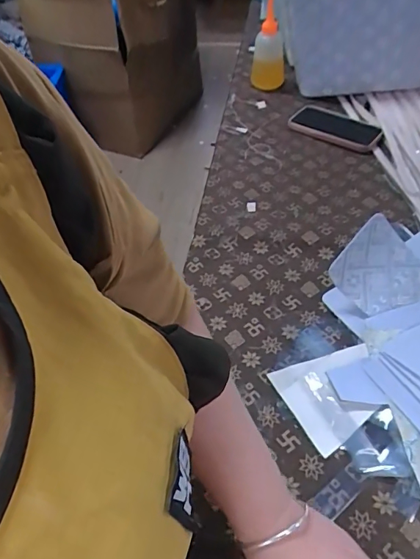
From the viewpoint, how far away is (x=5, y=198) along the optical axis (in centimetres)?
16.9

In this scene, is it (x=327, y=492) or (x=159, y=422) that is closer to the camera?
(x=159, y=422)

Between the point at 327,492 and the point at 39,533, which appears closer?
the point at 39,533

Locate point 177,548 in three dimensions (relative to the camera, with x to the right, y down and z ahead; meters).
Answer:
(-0.014, 0.119, 0.197)

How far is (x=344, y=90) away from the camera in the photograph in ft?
3.156

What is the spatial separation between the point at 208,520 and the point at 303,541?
131 millimetres

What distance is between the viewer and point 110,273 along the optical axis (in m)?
0.230

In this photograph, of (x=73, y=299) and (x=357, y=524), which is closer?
(x=73, y=299)

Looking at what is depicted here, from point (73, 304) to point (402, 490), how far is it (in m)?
0.411

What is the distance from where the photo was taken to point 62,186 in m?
0.194

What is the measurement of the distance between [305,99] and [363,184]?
0.828ft

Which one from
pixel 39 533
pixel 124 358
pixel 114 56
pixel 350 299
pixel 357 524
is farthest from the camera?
pixel 114 56

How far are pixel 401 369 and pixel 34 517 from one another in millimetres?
442

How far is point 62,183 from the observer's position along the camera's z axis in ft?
0.634

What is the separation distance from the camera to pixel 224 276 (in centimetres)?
62.8

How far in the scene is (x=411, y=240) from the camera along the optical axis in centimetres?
63.2

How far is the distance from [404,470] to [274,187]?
457 mm

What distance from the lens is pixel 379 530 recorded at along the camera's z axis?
0.421 m

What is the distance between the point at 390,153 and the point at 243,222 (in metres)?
0.306

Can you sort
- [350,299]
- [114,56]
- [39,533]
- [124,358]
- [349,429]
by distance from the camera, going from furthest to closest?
[114,56] > [350,299] > [349,429] > [124,358] > [39,533]

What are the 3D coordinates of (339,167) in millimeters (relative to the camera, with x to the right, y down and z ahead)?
(224, -193, 770)

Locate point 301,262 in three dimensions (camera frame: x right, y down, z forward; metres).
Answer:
(0.131, -0.025, 0.640)

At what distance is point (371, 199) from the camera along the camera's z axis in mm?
710
